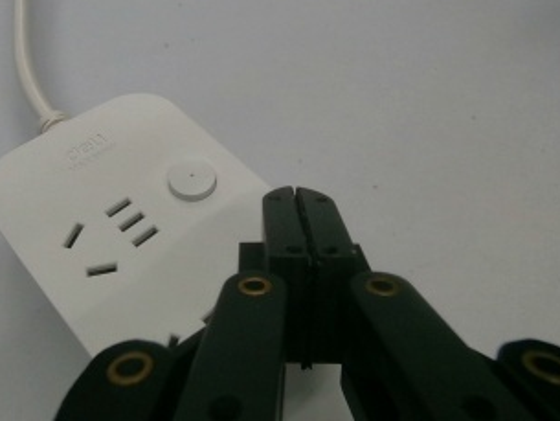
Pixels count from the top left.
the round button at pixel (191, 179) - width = 14 millimetres
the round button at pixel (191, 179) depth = 120 millimetres
